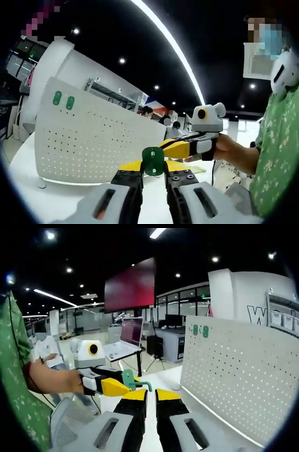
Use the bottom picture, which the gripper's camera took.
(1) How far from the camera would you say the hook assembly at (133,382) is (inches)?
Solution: 5.7
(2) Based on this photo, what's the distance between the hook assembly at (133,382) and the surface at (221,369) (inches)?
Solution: 11.7
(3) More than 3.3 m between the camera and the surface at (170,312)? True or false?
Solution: True.
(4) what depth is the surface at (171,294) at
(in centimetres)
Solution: 460.5
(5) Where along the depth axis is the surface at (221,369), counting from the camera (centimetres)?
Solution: 26.7
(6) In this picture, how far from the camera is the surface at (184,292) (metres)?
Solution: 3.900
